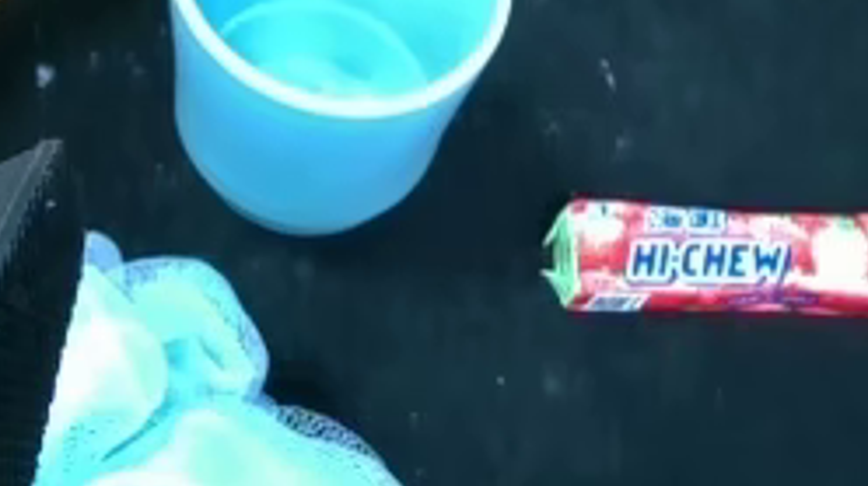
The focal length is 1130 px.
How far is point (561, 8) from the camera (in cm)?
37.7
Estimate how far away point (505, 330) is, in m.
0.326
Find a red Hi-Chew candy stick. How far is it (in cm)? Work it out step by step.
Position in the image: (642, 256)
Edges: (744, 307), (747, 213)
Size in the image = √((747 − 744)² + (307 − 213)²) = 94 px
Physical size ≈ 2.8 cm
Distance from the camera = focal length × physical size ÷ size in the image = 1130 × 2.8 ÷ 94 = 33.7 cm
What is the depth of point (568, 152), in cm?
35.5
